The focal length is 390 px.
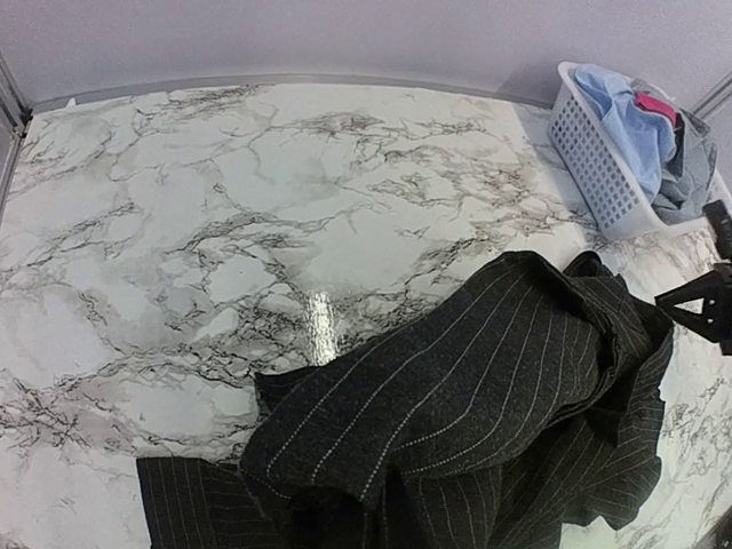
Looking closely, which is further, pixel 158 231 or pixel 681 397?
pixel 681 397

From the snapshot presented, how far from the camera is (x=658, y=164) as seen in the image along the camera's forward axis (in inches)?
14.04

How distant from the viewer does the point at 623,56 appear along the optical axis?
451mm

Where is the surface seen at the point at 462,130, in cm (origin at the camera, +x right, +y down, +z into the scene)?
(11.2, -18.9, 45.0)

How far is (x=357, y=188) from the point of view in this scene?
0.379 metres

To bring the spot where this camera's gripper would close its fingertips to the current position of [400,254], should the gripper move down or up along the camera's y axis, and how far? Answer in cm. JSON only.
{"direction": "up", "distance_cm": 7.9}

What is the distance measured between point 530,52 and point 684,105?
0.458 m

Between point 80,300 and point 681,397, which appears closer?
point 80,300

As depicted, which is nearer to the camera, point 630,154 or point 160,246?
point 160,246

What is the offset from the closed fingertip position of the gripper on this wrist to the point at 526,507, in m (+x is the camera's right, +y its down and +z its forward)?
(0.117, 0.121, 0.155)

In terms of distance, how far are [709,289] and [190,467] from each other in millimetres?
499

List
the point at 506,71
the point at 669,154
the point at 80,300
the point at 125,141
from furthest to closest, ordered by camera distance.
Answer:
the point at 506,71 > the point at 669,154 > the point at 125,141 > the point at 80,300

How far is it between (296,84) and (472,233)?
271mm

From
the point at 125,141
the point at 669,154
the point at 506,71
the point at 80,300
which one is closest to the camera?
the point at 80,300

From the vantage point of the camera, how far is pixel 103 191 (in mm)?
310

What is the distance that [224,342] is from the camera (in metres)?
0.296

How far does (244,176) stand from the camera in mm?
353

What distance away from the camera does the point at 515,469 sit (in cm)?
26.4

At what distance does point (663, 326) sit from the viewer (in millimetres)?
316

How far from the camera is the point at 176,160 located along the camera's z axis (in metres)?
0.341

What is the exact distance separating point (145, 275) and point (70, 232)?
0.327 feet

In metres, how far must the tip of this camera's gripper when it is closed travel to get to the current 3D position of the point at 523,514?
0.227

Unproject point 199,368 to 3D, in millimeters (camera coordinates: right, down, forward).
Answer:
(-139, 69, 283)

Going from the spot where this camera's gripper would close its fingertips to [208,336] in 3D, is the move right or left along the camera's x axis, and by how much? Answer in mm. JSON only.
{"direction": "left", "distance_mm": 135}

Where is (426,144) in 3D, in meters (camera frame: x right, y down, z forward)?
(0.061, -0.159, 0.424)

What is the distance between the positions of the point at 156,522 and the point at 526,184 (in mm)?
519

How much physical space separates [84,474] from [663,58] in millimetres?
930
